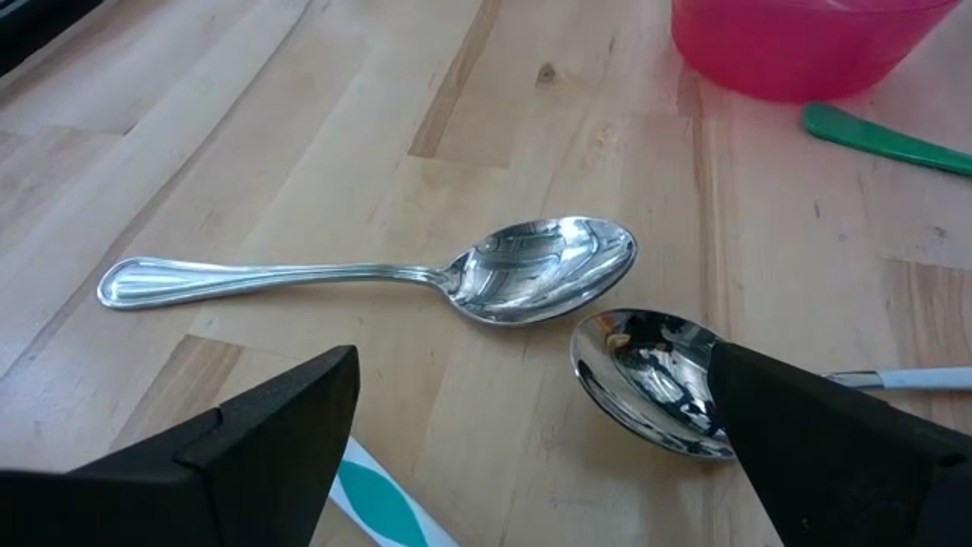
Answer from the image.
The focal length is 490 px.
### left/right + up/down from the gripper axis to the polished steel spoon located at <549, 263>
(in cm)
0.8 to the right / 0.8 up

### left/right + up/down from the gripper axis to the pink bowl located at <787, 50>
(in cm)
10.9 to the right / 7.4 up

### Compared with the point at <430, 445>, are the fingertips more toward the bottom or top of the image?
top

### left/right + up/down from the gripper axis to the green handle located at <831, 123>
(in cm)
13.4 to the right / 4.6 up

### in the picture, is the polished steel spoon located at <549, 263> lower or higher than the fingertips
higher

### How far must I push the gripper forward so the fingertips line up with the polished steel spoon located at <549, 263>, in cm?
4.8

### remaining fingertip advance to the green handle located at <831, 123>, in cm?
12.0

